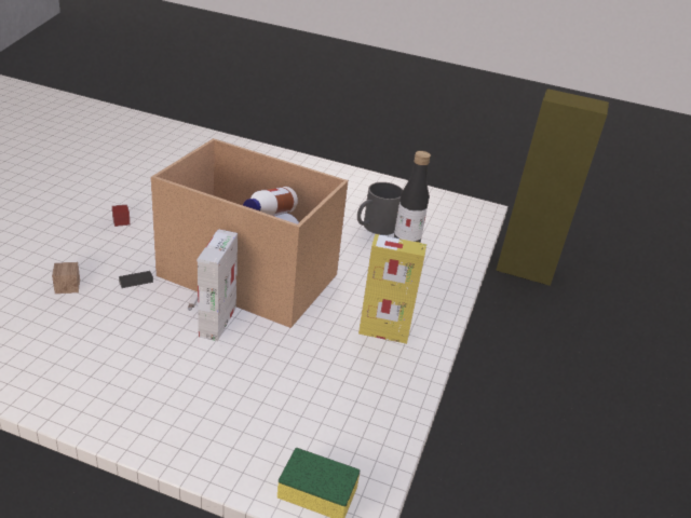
### Of the box at (x=217, y=284) and the block at (x=121, y=215), which one is farther from the camera?
the block

### Of point (x=410, y=501) and the mug at (x=380, y=208), which one is farther from the camera?
point (x=410, y=501)

### Of point (x=225, y=193) and the sponge at (x=317, y=484), which one is farther from the camera?
point (x=225, y=193)

### Of point (x=307, y=235) and point (x=563, y=342), which one is farther from the camera?
point (x=563, y=342)

### Of point (x=16, y=461) and point (x=265, y=205), which one is farther from the camera?
point (x=16, y=461)

### Quick one: depth of point (x=221, y=313)? A rough figure will do. Don't use digits.
one hundred twenty-four centimetres

